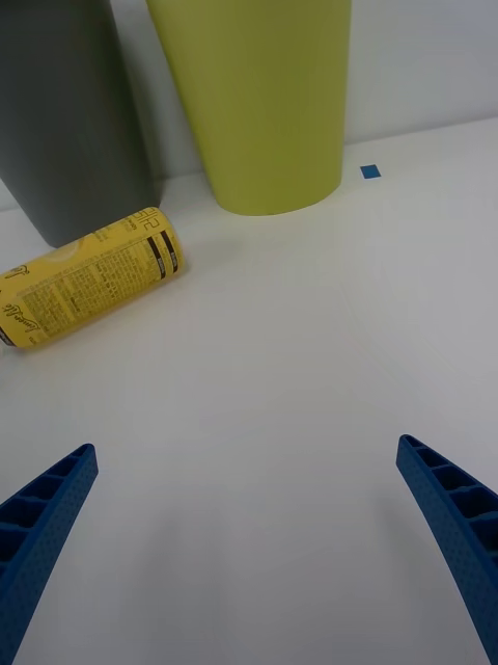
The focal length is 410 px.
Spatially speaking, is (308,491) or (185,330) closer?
(308,491)

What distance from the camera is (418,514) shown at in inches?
7.78

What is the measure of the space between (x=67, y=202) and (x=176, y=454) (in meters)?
0.325

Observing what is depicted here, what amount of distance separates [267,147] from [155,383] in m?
0.255

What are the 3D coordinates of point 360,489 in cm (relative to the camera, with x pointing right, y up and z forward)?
(5.9, -8.2, 21.2)

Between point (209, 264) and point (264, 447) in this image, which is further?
point (209, 264)

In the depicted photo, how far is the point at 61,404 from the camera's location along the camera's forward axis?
0.975 feet

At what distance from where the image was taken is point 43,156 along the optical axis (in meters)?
0.399

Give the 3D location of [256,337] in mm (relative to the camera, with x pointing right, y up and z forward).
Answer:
(7, -3, 312)

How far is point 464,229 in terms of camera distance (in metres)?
0.366

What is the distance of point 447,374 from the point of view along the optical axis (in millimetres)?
255

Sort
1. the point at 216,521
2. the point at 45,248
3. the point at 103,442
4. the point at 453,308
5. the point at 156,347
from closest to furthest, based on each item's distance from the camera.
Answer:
1. the point at 216,521
2. the point at 103,442
3. the point at 453,308
4. the point at 156,347
5. the point at 45,248

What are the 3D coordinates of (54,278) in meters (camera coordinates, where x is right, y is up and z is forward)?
(-0.155, 0.044, 0.324)

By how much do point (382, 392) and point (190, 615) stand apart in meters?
0.160

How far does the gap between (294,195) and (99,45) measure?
0.770ft

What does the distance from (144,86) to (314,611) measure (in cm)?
57.5

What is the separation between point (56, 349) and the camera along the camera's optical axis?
1.136 ft

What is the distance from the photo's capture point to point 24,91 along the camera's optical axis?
0.353 meters

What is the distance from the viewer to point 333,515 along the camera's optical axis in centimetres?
20.5

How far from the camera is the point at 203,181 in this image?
0.562m

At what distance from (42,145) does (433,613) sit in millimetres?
464

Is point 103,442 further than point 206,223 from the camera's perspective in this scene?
No

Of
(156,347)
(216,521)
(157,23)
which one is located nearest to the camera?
(216,521)
